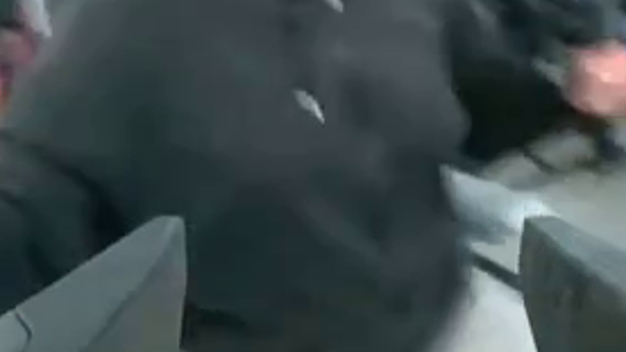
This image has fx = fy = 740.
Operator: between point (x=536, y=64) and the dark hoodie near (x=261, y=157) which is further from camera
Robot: It would be point (x=536, y=64).
